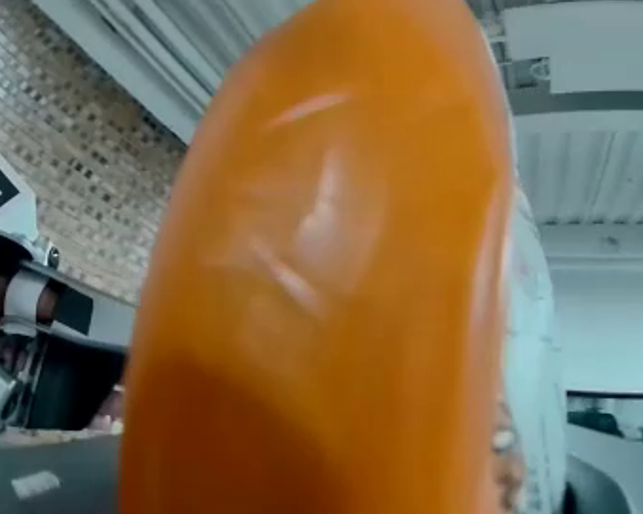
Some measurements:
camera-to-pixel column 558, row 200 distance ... 173cm
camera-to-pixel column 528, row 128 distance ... 124cm
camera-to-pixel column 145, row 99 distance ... 161cm
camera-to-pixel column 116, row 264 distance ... 158cm
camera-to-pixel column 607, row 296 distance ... 165cm
